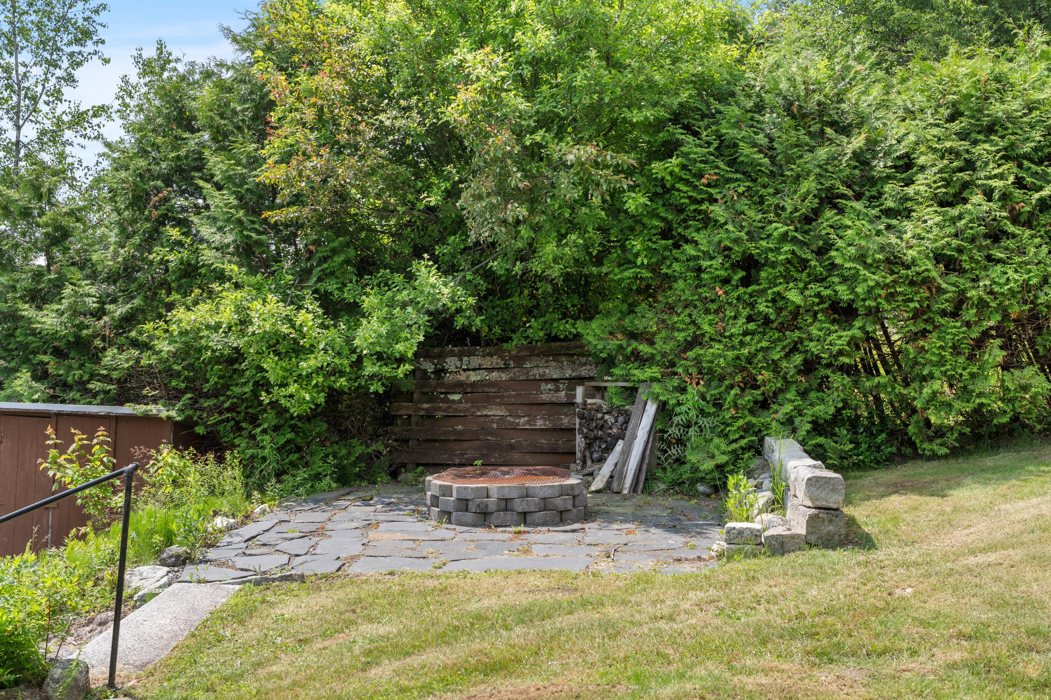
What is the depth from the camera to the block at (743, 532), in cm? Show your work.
Edge pixels: (724, 532), (762, 533)
Physical span across the line of sight ≈ 24.1 cm
Span in pixels = √((762 - 724)² + (533 - 532)²) = 38 px
Focal length ≈ 990 px
Distance from the camera = focal length × physical span / span in pixels = 990 × 24.1 / 38 = 627.9 cm
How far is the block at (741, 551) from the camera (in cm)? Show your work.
Edge pixels: (724, 550), (762, 550)
Physical span across the line of sight ≈ 24.3 cm
Span in pixels = 762 - 724 = 38 px
Distance from the camera = focal length × physical span / span in pixels = 990 × 24.3 / 38 = 633.1 cm
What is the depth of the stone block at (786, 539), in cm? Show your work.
Edge pixels: (762, 540), (805, 540)
Physical span across the line of sight ≈ 27.4 cm
Span in pixels = 805 - 762 = 43 px
Distance from the camera = focal length × physical span / span in pixels = 990 × 27.4 / 43 = 630.8 cm
